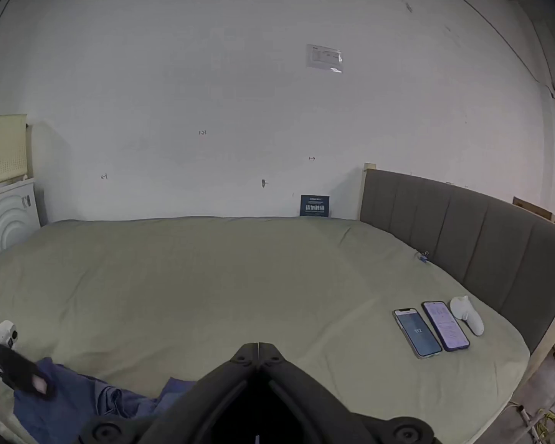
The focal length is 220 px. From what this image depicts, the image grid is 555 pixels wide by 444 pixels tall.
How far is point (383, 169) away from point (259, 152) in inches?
30.62

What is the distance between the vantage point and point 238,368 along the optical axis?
0.242 feet

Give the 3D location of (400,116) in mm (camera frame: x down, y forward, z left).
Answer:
(-708, 1192, -805)

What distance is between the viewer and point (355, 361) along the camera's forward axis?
12.36 inches

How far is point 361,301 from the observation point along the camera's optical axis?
0.478m

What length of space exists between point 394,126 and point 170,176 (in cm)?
138.5

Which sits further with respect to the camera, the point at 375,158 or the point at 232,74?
the point at 375,158

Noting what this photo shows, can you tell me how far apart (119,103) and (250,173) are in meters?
0.913

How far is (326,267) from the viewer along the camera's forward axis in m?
0.635

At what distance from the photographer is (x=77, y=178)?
991 millimetres

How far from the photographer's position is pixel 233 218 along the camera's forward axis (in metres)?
1.111

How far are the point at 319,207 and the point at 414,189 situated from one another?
596mm

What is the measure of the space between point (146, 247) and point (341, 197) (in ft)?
3.526

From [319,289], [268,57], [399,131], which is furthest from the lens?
[399,131]

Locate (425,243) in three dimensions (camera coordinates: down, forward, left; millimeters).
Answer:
(61, 690, -548)

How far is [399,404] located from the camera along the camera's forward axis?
0.735ft

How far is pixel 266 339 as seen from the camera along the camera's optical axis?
357mm

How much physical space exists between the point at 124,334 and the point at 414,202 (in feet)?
3.314

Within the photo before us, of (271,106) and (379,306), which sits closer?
(379,306)

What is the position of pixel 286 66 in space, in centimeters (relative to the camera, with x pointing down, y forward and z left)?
(-87.1, 103.8, -6.6)

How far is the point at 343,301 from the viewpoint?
1.574 feet

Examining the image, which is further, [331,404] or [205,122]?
[205,122]

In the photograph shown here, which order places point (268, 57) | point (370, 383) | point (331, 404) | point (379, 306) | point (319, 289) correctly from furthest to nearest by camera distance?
point (268, 57) → point (319, 289) → point (379, 306) → point (370, 383) → point (331, 404)
